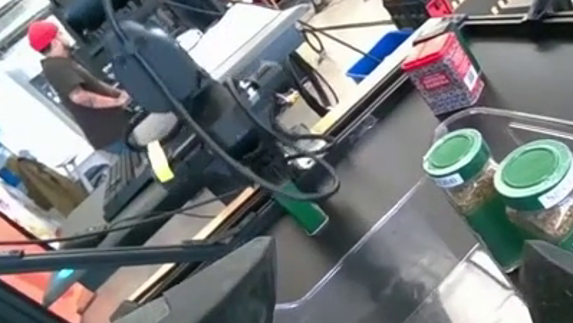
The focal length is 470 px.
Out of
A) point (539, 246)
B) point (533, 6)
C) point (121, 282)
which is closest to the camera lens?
point (539, 246)

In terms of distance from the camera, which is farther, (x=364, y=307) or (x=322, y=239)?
(x=322, y=239)

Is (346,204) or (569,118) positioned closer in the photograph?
(569,118)

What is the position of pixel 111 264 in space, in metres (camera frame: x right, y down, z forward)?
(-0.225, 0.136, 0.645)

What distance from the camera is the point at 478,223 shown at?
0.309 metres

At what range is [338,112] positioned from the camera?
76.7 cm

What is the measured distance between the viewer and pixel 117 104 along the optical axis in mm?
3342

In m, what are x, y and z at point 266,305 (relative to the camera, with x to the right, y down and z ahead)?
(-0.004, 0.031, 0.102)

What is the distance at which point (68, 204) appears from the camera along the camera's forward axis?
4.484m

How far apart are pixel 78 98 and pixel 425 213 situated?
3.291m

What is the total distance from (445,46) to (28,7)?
4.890 m

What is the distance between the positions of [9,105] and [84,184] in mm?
944

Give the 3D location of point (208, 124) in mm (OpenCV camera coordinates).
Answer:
(-73, -36, 470)

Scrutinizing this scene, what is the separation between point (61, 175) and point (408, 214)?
4713 millimetres

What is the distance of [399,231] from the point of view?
0.361m

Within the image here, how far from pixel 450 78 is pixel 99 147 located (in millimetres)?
3325

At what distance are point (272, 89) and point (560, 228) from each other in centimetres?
34.5

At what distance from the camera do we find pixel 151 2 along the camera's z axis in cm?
46.6

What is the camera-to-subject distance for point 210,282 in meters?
0.084

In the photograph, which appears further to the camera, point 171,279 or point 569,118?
point 171,279

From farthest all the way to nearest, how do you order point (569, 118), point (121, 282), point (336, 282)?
point (121, 282) → point (569, 118) → point (336, 282)

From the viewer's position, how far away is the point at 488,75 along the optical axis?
0.582 metres

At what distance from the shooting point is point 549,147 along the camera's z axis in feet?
0.798
